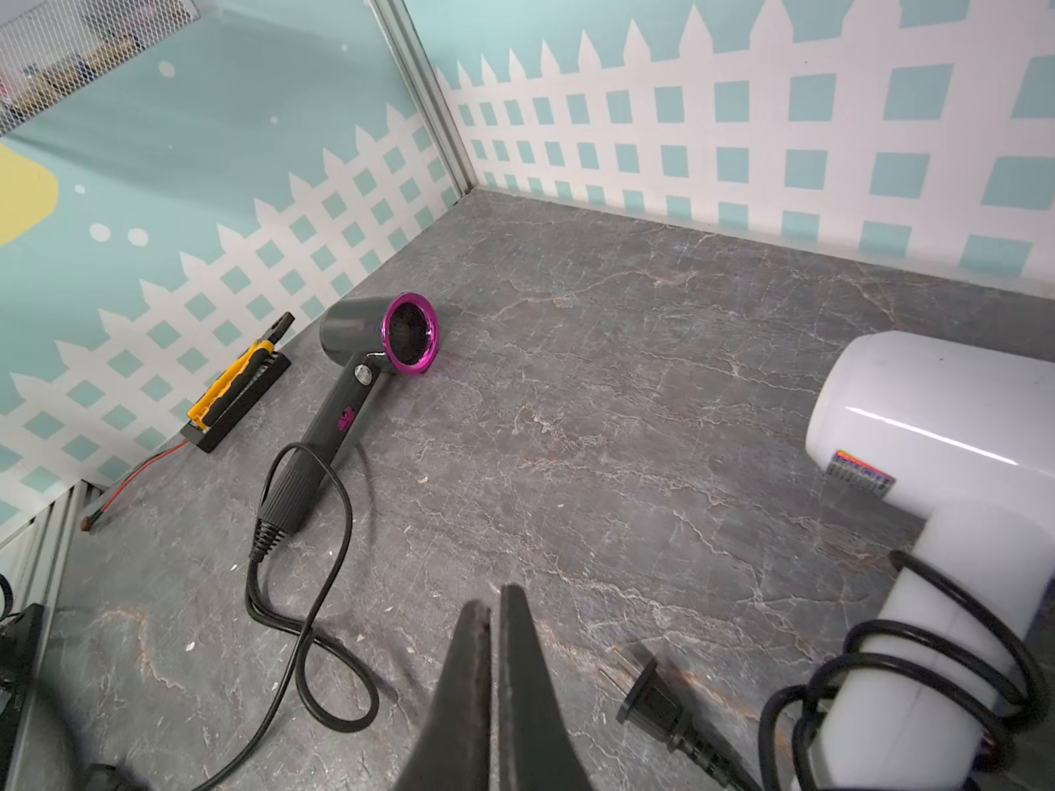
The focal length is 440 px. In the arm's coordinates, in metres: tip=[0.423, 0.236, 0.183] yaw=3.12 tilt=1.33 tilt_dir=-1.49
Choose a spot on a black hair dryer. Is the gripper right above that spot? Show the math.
Black hair dryer: at (380, 333)
Going straight down, the gripper lands at: (629, 782)
Error right in the picture ≈ -0.148 m
Error up in the picture ≈ 0.300 m
Picture right, in the arm's axes = (cos(yaw), sin(yaw)) = (cos(3.12), sin(3.12)) = (-1.000, 0.022)
Picture up, in the arm's axes = (-sin(yaw), cos(yaw)) = (-0.022, -1.000)
Move = error right * picture right + error up * picture up = -0.148 * (-1.000, 0.022) + 0.300 * (-0.022, -1.000) = (0.141, -0.303) m
New position = tip + move = (0.423, 0.236) + (0.141, -0.303) = (0.564, -0.067) m
Distance to move = sqrt(0.141^2 + (-0.303)^2) = 0.334 m
Lined up (within 0.02 m)? 0.334 >= 0.02, so no
